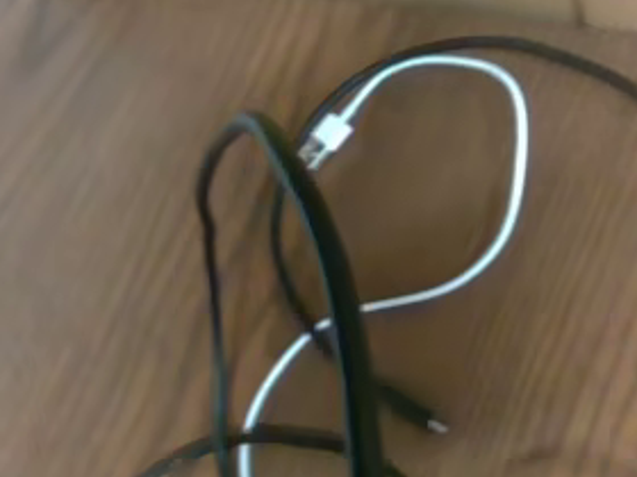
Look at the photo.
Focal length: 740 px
**Question:** Depth to point (340, 103), please. I need it in m.
**Answer:** 0.354 metres

**Question:** Is it the case that point (433, 382) is closer to the camera than point (139, 164)?
**Answer:** Yep

**Question:** Find the depth of point (604, 132). I need it in m.
**Answer:** 0.291 metres

**Question:** please estimate depth for point (403, 380)
I need it in m.
**Answer:** 0.288 metres

**Question:** Any idea how far point (139, 164) is from point (551, 325)? I need it in m.
**Answer:** 0.232 metres

